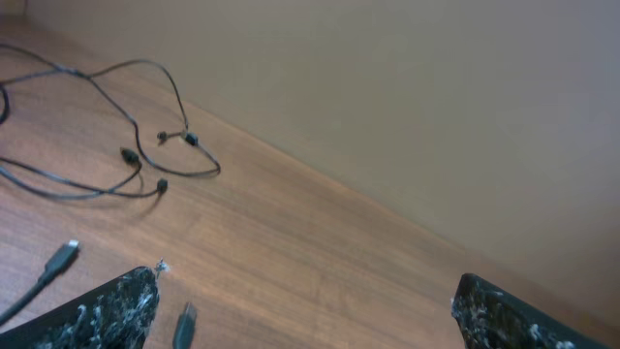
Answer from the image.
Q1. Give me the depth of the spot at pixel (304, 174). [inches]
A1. 23.8 in

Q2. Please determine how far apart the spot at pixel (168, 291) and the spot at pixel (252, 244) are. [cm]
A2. 11.7 cm

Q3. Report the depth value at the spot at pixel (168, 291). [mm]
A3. 275 mm

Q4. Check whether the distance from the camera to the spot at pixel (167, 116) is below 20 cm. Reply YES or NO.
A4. NO

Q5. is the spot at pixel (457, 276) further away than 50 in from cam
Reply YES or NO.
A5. NO

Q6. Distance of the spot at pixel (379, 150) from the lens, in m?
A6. 0.624 m

